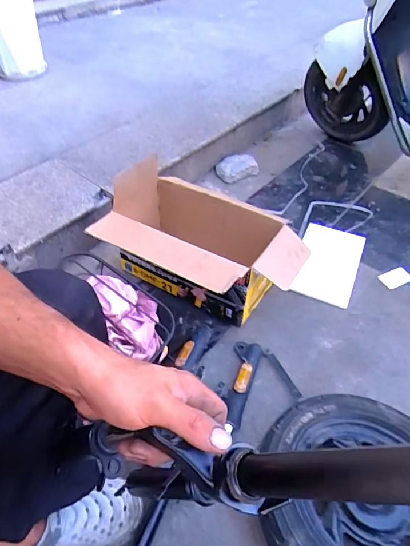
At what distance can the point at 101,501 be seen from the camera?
2.126 ft

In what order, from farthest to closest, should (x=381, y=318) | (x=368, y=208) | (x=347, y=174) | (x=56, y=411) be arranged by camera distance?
(x=347, y=174) → (x=368, y=208) → (x=381, y=318) → (x=56, y=411)

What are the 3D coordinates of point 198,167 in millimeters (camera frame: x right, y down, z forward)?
(-24, -401, 1434)

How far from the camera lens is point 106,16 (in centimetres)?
222.9

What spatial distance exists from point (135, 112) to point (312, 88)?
0.757m

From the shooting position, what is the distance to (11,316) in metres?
0.320

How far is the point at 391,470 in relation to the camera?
0.199m

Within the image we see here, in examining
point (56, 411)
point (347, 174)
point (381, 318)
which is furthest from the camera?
point (347, 174)

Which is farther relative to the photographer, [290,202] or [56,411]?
[290,202]

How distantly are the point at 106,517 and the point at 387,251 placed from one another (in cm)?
101.5

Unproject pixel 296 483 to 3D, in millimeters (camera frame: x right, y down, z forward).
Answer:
(60, 138, 250)

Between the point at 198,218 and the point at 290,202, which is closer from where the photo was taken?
the point at 198,218

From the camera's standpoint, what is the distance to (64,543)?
59.9 cm

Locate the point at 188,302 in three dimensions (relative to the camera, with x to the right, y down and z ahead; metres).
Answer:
(-0.042, 0.077, 1.004)

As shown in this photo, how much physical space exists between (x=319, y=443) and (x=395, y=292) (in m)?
0.538

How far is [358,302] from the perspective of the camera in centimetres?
101.5

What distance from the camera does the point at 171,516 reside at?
67.9 cm

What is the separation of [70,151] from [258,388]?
94.4 cm

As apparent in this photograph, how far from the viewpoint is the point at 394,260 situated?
1149 mm

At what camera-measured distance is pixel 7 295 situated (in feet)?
1.086

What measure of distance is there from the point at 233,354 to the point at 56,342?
2.111ft

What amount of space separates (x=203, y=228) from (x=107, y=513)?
0.663 m

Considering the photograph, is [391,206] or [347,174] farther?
[347,174]
